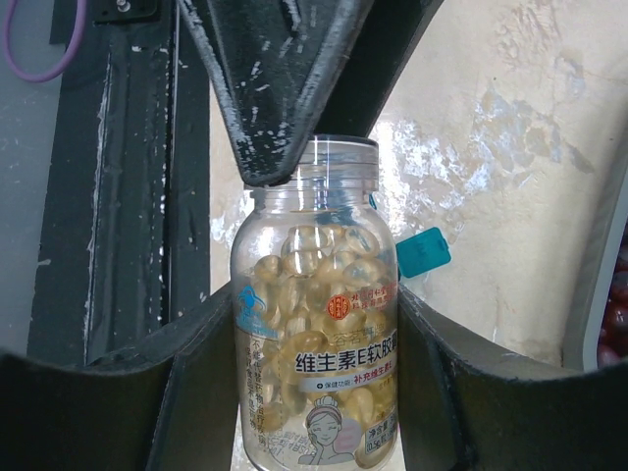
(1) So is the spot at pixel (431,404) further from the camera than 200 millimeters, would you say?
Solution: no
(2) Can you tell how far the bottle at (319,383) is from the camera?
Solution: Around 9.8 centimeters.
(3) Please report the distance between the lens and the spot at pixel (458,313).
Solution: It's about 30.6 centimeters away.
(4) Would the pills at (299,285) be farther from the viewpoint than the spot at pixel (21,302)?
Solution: no
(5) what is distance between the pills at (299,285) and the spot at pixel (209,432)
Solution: Around 4.1 centimeters, point to point.
